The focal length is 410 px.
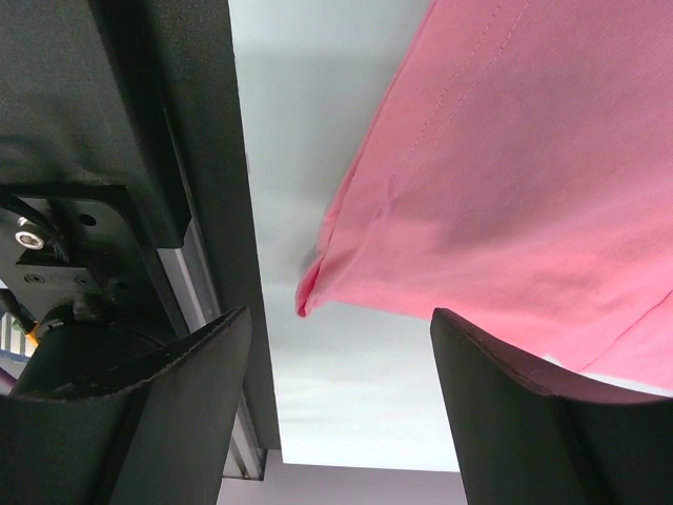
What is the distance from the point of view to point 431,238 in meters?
0.17

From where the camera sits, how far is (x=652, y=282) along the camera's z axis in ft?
0.59

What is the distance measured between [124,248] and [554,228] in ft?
0.58

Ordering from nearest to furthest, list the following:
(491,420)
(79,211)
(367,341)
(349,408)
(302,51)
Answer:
(491,420)
(302,51)
(79,211)
(367,341)
(349,408)

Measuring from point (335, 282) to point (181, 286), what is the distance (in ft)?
0.26

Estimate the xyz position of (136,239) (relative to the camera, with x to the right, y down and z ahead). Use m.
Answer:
(-0.084, -0.006, 0.168)

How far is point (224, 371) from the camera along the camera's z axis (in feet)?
0.38

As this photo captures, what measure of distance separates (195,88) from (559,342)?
0.692ft

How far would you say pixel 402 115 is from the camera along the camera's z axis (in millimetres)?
136

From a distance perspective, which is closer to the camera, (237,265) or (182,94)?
(182,94)

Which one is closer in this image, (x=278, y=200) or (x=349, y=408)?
(x=278, y=200)

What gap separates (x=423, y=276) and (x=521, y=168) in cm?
6.4

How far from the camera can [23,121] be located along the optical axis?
14.1 centimetres

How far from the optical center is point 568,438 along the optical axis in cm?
6.4

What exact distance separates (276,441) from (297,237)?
31.6 centimetres

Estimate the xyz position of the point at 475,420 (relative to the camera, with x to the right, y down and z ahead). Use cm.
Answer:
(3.5, 4.3, 10.5)

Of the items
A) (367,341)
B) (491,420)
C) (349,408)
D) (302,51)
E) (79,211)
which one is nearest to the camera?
(491,420)

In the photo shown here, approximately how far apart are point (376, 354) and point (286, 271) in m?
0.09

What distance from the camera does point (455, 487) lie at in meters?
0.45

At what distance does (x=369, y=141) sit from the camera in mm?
142

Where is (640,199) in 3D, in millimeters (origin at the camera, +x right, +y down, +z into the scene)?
(113, -21, 153)

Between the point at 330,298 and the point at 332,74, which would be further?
the point at 330,298

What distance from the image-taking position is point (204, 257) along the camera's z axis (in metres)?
0.21
